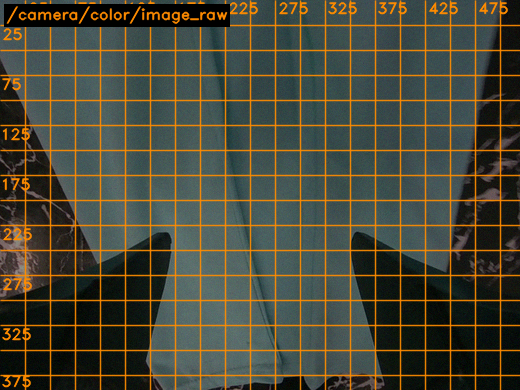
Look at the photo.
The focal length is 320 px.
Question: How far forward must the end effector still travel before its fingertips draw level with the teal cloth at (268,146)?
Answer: 0.054 meters

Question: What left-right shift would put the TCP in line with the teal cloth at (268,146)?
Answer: 0.005 meters to the right

